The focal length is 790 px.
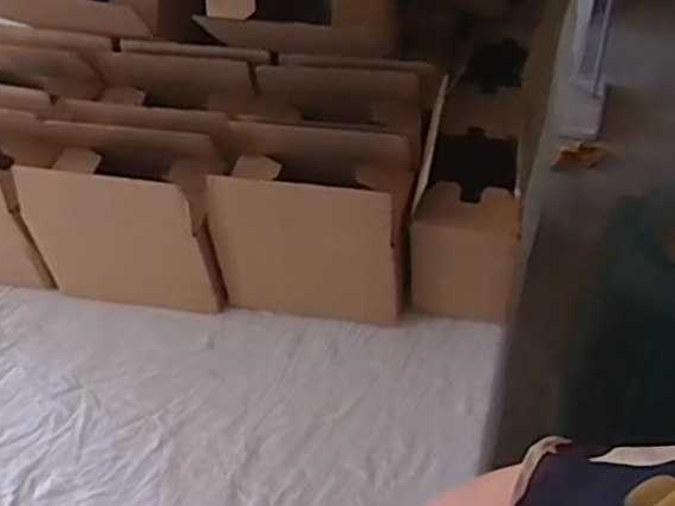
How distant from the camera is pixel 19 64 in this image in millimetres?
1172

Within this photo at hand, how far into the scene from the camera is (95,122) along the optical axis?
3.397 feet

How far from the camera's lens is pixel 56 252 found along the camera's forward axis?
1042 mm

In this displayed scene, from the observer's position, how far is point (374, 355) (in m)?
0.996

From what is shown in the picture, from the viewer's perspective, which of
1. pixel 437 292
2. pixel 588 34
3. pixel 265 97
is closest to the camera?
pixel 437 292

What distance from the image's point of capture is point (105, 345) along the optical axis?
103.8cm

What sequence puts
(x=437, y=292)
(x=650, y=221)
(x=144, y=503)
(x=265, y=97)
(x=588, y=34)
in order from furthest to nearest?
(x=588, y=34) → (x=650, y=221) → (x=265, y=97) → (x=437, y=292) → (x=144, y=503)

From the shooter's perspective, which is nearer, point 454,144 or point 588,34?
point 454,144

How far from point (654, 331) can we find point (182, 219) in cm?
78.6

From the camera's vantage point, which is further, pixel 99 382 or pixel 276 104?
pixel 276 104

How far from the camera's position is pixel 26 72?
117.8 centimetres

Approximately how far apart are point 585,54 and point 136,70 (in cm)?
168.6

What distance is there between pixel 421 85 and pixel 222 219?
30.7cm

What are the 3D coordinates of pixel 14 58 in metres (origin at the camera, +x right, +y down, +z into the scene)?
(-0.469, -0.283, 1.171)

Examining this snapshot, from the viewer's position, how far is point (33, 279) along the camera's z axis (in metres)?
1.085

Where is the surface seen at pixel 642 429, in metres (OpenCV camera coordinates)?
(0.545, 0.316, 1.386)

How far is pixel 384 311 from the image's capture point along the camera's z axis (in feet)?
3.289

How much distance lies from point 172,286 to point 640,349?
772 mm

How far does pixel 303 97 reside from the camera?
108.6 centimetres

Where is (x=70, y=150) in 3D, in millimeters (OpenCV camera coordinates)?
(-350, -134, 1053)

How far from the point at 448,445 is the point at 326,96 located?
483 mm

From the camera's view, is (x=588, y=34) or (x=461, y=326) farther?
(x=588, y=34)

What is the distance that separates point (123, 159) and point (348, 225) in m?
0.332
